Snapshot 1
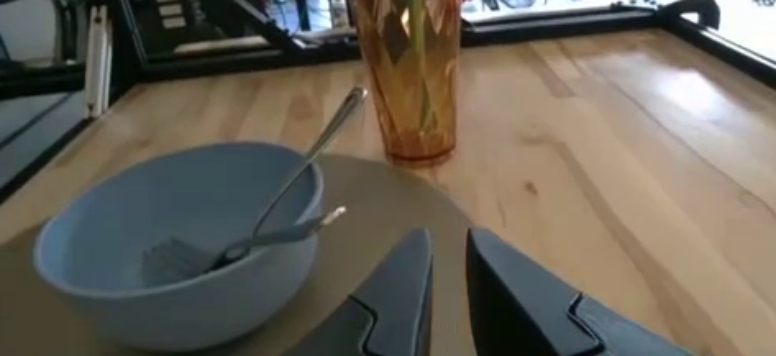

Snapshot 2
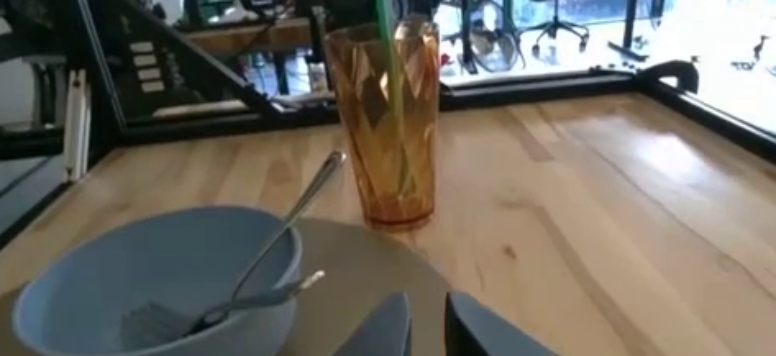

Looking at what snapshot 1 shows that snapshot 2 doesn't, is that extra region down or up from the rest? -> Down.
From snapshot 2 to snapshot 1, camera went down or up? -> Down.
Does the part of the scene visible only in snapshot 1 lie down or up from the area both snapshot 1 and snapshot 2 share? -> Down.
